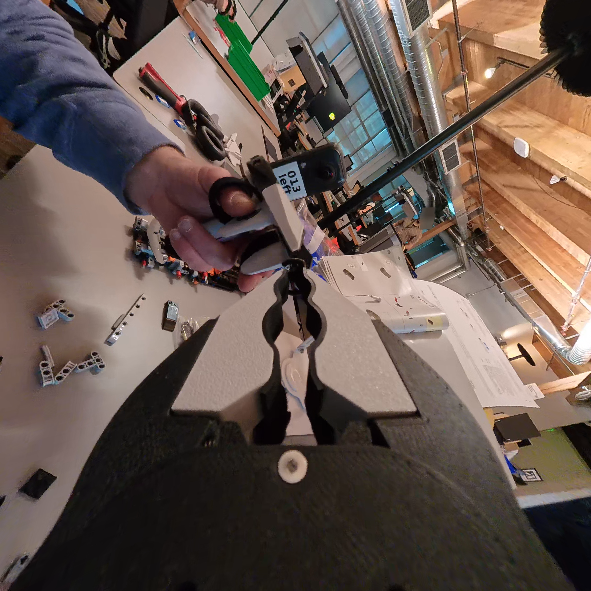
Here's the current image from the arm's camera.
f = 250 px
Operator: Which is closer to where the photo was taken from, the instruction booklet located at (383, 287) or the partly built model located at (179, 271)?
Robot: The partly built model
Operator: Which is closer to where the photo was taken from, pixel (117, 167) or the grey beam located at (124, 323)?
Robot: Pixel (117, 167)
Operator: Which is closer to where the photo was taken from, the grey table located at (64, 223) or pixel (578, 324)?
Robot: The grey table located at (64, 223)
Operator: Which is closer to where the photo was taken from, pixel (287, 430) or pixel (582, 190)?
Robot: Pixel (287, 430)
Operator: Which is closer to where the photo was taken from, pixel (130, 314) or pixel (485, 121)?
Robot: Pixel (130, 314)
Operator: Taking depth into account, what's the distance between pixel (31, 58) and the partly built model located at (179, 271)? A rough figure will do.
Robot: 26 cm
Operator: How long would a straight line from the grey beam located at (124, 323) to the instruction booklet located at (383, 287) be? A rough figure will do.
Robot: 47 cm
